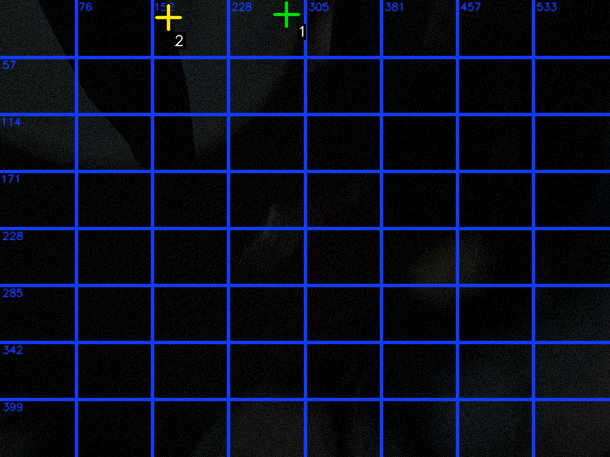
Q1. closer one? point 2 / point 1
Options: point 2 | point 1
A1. point 2

